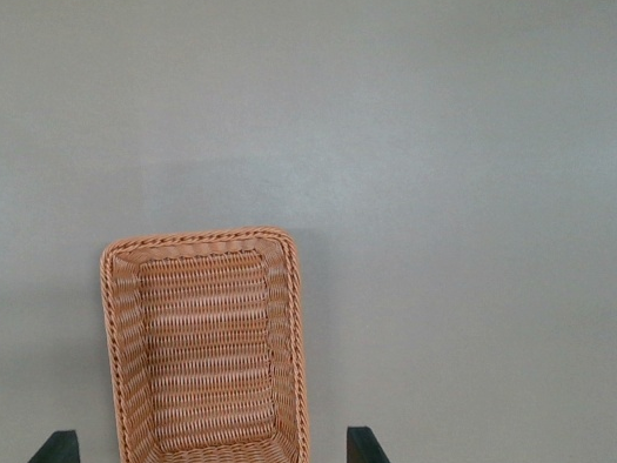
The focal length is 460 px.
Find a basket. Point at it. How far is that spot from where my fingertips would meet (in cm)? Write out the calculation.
Where the fingertips would meet: at (213, 436), depth: about 16.4 cm
Basket: at (202, 307), depth: about 62.7 cm
Forward = object depth - fingertip depth = 62.7 - 16.4 = 46.3 cm
Right of the fingertips: about -4.6 cm
Down from the fingertips: about -1.0 cm
Distance = sqrt(forward^2 + right^2 + down^2) = sqrt(46.3^2 + (-4.6)^2 + (-1.0)^2) = 46.5 cm
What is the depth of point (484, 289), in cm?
63.6
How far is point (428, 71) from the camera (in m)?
0.604
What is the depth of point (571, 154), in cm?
62.0
